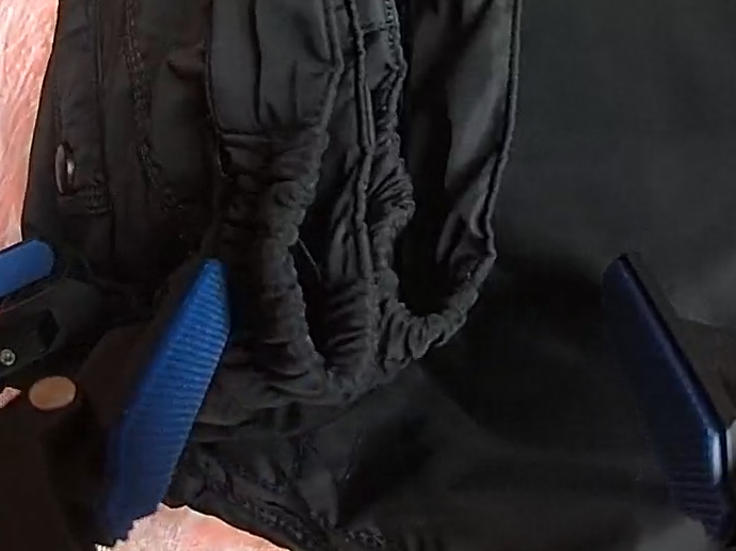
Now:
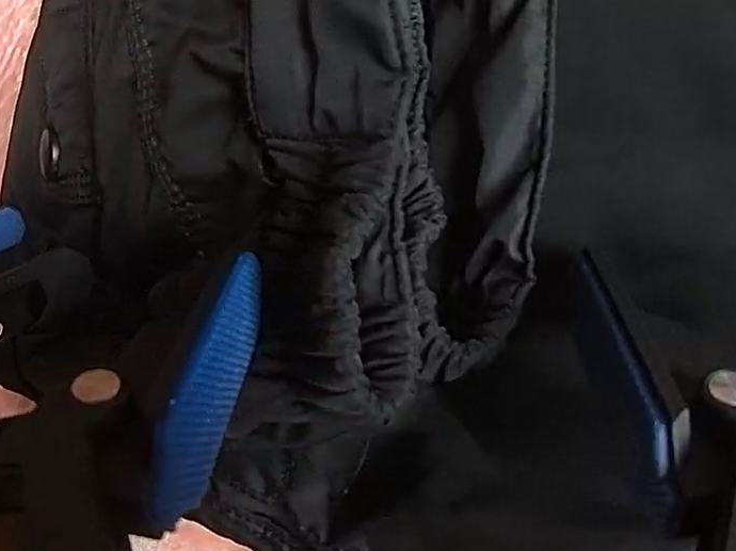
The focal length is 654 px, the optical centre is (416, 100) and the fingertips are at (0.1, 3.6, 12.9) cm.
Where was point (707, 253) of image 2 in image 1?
[683, 232]
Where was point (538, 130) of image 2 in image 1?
[501, 115]
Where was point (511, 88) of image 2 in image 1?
[478, 80]
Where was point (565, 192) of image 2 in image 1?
[549, 181]
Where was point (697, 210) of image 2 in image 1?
[671, 194]
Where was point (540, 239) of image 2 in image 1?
[503, 217]
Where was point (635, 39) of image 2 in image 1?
[611, 42]
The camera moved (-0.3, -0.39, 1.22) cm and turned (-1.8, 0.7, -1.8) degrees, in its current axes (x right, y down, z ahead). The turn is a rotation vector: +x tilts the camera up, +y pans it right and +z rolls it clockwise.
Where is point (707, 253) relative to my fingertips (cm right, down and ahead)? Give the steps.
Match in image 1: (683, 232)
Lens distortion: too large to triangulate
Depth ≈ 11.1 cm
Right of the camera ≈ 5.4 cm
Down from the camera ≈ 2.9 cm
Offset = (right, down, depth) − fingertips = (5.4, 2.9, 11.1) − (0.1, 3.6, 12.9) = (5.3, -0.7, -1.8) cm
Between the fingers? no
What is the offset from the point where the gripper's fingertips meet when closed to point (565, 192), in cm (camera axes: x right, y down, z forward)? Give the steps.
Match in image 1: (549, 181)
Lens distortion: small
With the camera's turn undone = (549, 181) rotated by (1.8, -0.7, 1.8) degrees = (538, 164)
Parallax in y = 164 − 192 = -28 px
Pixels from centre = 164 − 100 = 64 px
Depth = (focal length × move down − pixels from centre × move ahead) ÷ parallax = (654 × (-0.39) − 64 × 1.22) ÷ (-28) = (-255.06 − 78.08) ÷ (-28) = -333.14 ÷ (-28) = 11.9 cm
Right of the camera = (x − centre x) × depth ÷ focal length = (565 − 416) × 11.9 ÷ 654 = 2.7 cm
Down from the camera = (y − centre y) × depth ÷ focal length = (192 − 100) × 11.9 ÷ 654 = 1.7 cm
Offset = (right, down, depth) − fingertips = (2.7, 1.7, 11.9) − (0.1, 3.6, 12.9) = (2.6, -1.9, -1.0) cm
Between the fingers? no
